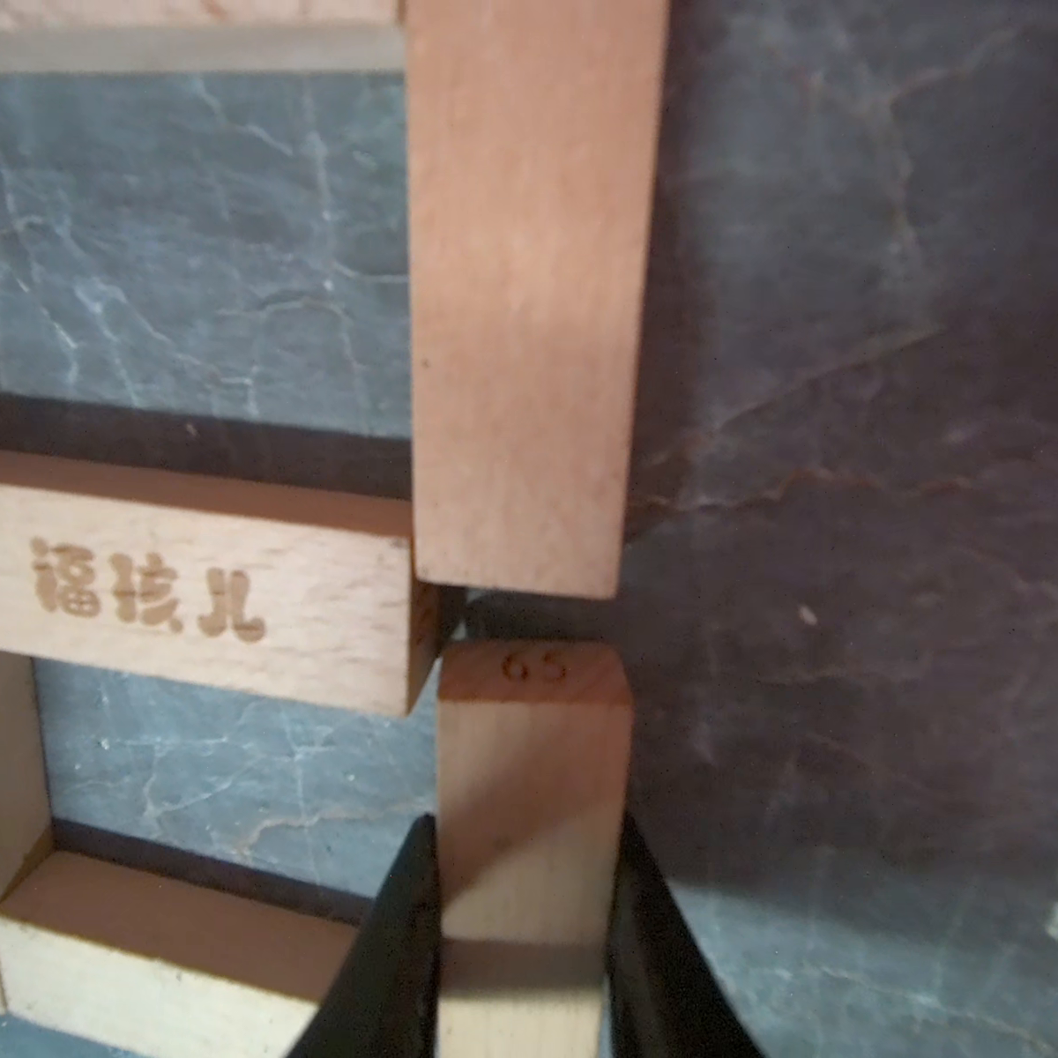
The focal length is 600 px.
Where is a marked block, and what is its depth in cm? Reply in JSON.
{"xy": [533, 703], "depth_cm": 7.3}
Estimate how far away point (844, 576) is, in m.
0.080
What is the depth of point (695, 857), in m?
0.096
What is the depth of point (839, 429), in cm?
7.5
